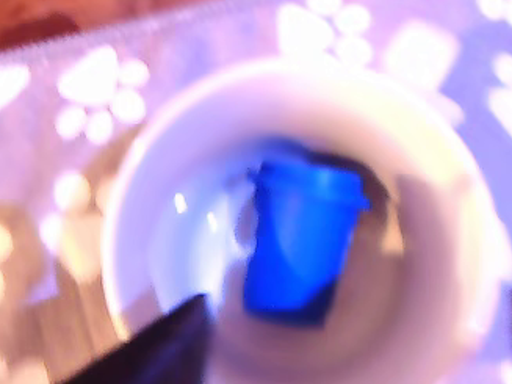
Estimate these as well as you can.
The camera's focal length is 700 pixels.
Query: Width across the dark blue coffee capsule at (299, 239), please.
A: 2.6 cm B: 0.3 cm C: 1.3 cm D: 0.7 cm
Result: A: 2.6 cm
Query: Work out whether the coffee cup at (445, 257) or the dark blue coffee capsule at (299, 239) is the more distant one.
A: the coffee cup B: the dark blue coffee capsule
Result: B: the dark blue coffee capsule
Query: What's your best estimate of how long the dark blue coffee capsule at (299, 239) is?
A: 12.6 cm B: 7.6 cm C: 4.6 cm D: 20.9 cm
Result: C: 4.6 cm
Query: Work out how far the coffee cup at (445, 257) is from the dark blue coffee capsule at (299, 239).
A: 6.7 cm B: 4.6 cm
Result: B: 4.6 cm
